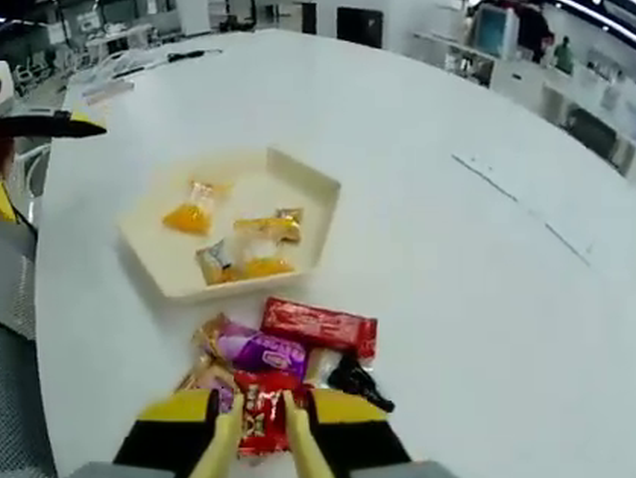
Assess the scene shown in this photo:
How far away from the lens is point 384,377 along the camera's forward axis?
0.690ft

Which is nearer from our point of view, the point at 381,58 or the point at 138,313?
the point at 138,313

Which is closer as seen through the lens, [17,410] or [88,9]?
[17,410]

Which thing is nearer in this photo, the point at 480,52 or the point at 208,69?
the point at 208,69

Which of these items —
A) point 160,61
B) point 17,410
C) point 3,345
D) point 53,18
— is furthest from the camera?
point 53,18

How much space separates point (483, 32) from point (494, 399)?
8.382 ft

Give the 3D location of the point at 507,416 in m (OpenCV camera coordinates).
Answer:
(0.152, 0.130, 0.185)

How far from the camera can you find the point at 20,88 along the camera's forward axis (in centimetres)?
364.2

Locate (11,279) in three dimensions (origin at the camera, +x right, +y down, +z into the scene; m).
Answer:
(-0.327, 0.042, 0.223)

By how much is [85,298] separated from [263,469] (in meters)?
0.215

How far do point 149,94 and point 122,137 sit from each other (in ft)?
0.852

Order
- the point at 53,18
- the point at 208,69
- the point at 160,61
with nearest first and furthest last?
1. the point at 208,69
2. the point at 160,61
3. the point at 53,18

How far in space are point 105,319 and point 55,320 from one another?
5.7cm

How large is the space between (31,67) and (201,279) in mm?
7077

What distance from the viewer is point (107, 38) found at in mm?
3544

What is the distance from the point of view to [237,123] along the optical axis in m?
0.498

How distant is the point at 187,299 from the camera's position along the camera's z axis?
0.223m

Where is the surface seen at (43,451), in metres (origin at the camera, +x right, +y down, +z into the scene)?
(-0.193, 0.159, 0.127)

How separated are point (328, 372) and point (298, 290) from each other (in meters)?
0.076

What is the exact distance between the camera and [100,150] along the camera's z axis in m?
0.435

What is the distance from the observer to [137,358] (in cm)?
19.9

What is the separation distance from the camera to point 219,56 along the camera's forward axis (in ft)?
3.130

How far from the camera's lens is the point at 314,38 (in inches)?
50.48
